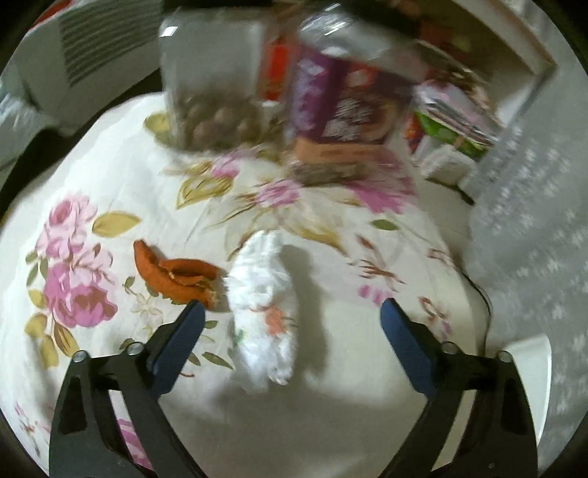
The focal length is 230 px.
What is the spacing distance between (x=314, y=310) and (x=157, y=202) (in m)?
0.144

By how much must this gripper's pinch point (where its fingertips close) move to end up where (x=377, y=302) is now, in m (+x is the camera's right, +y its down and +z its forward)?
(0.057, 0.008, 0.021)

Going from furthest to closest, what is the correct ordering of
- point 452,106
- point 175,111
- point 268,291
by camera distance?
point 452,106
point 175,111
point 268,291

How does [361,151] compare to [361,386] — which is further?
[361,151]

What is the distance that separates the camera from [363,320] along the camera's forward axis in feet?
0.467

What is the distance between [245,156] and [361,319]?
0.563 feet

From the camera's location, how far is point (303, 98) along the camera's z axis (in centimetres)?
13.9

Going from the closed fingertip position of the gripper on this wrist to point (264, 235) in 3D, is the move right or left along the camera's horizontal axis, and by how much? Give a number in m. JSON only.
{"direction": "left", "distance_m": 0.020}

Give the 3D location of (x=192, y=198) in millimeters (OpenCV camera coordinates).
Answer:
(-81, -33, 163)

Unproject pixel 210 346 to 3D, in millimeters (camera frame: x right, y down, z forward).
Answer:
(-50, 63, 118)

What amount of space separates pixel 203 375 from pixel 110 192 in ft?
0.569

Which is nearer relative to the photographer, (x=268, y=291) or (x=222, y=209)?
(x=268, y=291)

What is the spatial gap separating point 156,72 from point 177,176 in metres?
0.646

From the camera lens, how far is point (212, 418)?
9.4 cm

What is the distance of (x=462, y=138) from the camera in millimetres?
537

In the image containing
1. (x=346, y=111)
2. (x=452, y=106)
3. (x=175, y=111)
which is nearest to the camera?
(x=346, y=111)

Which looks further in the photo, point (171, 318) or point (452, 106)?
point (452, 106)

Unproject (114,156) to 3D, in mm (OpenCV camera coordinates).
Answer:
(-195, -91, 173)

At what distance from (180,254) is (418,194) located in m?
0.251

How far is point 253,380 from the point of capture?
0.094m

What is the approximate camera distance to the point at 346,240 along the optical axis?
0.561 ft

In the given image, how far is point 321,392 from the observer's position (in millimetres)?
114

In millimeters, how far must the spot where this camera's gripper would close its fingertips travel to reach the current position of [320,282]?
27

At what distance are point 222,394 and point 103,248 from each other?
0.451 ft

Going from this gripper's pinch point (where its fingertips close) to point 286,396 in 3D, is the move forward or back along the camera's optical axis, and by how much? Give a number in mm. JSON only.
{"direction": "back", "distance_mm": 19}

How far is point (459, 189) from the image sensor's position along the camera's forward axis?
720 mm

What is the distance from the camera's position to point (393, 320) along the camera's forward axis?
0.293ft
